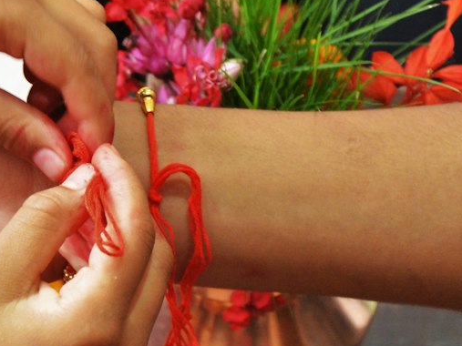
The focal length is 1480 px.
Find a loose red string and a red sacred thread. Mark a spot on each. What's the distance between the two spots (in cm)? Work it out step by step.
Loose red string: pixel (97, 201), depth ≈ 52.2 cm
Red sacred thread: pixel (197, 235), depth ≈ 57.6 cm
Offset in the image plane ≈ 4.1 cm
Depth offset = 57.6 − 52.2 = 5.4 cm
Total distance = √(offset in the image plane² + depth offset²) = √(4.1² + 5.4²) = 6.8 cm
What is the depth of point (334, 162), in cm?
60.5
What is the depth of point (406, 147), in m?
0.60
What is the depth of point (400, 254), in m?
0.59
